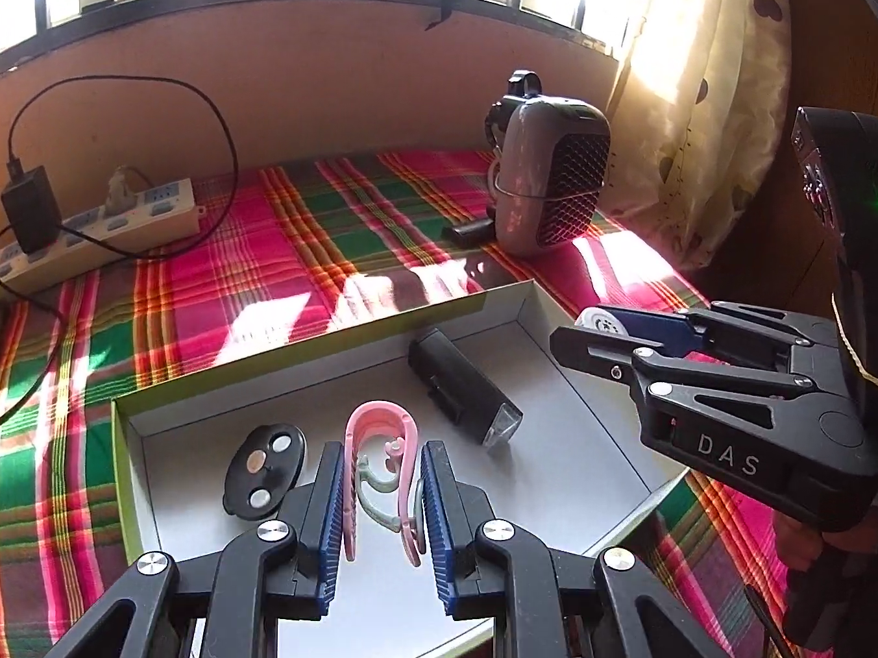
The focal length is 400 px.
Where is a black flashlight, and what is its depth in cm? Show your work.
Pixel: (464, 394)
Endpoints: (412, 342), (509, 439)
Size in the image = √((509 − 412)² + (439 − 342)²) = 137 px
True size ≈ 6.7 cm
Distance = focal length × true size / size in the image = 400 × 6.7 / 137 = 19.6 cm
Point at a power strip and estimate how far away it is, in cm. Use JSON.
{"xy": [116, 227], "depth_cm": 26.4}
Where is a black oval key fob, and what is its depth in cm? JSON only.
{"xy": [265, 472], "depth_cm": 15.3}
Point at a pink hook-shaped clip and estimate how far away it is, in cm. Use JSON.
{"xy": [382, 431], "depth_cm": 12.0}
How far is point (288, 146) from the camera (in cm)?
39.8
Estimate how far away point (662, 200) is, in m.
0.569
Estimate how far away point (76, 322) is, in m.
0.226
